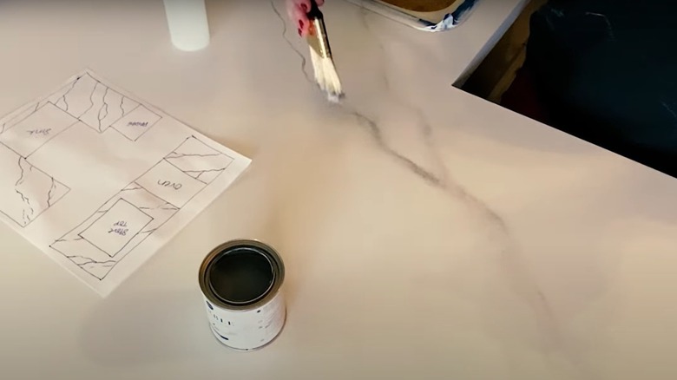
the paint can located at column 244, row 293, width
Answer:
about 80 millimeters
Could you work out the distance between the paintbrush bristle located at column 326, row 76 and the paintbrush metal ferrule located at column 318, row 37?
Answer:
about 63 millimeters
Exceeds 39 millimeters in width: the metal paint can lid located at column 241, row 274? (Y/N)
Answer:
Y
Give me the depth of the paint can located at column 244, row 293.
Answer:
about 1146 millimeters
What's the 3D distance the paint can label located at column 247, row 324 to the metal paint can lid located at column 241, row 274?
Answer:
about 58 millimeters
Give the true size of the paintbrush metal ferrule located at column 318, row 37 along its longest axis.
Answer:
about 51 millimeters
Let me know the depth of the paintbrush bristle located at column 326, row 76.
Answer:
about 1399 millimeters
